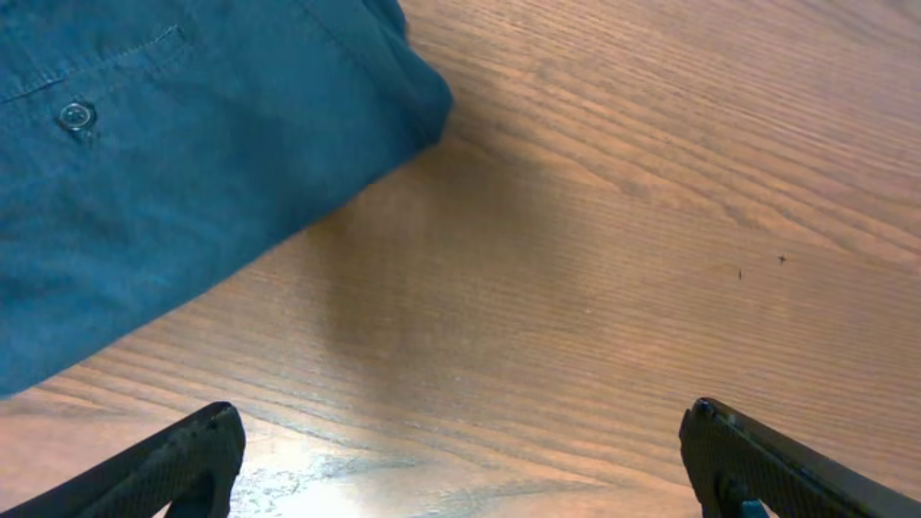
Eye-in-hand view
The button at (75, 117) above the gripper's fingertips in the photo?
yes
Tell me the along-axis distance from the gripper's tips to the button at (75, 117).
15.8 centimeters
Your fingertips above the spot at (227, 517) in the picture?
yes
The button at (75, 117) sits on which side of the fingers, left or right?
left
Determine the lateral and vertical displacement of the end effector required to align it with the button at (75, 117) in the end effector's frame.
left 18.6 centimeters, up 3.6 centimeters
